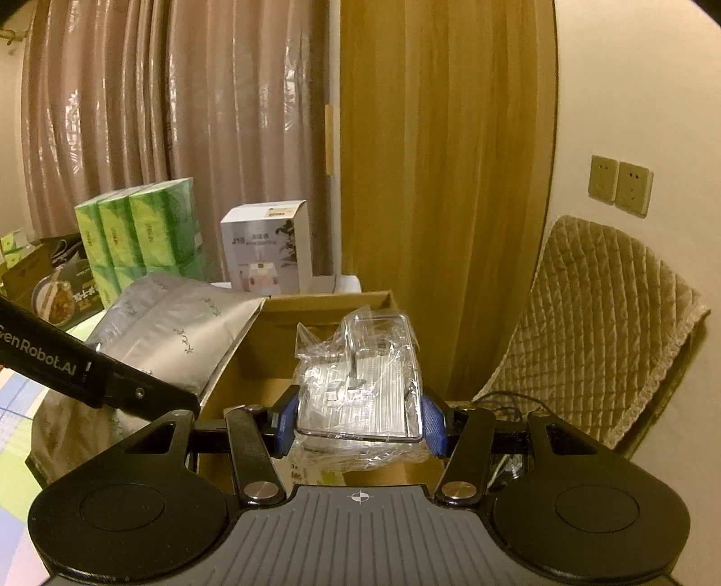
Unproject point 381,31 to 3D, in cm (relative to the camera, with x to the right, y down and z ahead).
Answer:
(4.5, -54.9, 49.4)

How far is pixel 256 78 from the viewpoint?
3.794 feet

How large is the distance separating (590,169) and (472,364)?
618 mm

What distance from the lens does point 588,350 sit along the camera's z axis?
51.3 cm

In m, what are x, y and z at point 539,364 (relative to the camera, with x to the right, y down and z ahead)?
(0.399, 0.116, 0.664)

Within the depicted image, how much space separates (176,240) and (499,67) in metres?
0.728

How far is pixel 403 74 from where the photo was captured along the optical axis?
0.545 m

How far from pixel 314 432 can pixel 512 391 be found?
746 mm

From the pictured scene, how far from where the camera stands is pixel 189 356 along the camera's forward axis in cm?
16.1

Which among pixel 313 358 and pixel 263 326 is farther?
pixel 263 326

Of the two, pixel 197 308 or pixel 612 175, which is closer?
pixel 197 308

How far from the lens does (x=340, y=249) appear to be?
2.403 ft

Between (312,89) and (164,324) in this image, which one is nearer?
(164,324)

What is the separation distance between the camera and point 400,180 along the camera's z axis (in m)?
0.657

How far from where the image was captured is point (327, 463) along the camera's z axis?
0.414 feet

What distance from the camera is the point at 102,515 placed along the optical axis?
38mm

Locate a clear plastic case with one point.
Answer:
(365, 383)

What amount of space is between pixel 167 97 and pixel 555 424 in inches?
66.77
